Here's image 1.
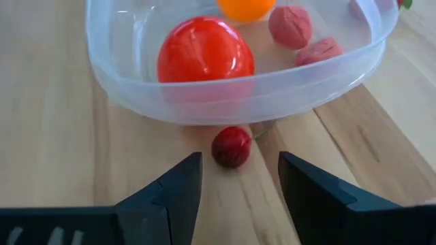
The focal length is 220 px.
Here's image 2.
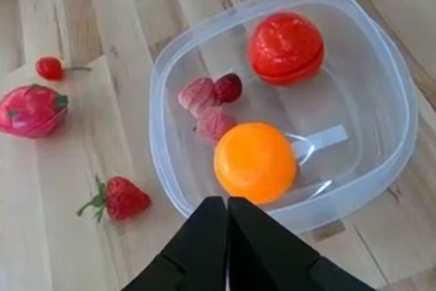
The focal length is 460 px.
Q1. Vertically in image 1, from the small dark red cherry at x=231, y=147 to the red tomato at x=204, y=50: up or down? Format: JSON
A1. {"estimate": "up"}

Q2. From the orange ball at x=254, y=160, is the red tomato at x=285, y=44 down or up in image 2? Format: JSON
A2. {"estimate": "up"}

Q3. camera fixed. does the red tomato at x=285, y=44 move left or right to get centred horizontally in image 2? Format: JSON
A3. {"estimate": "left"}

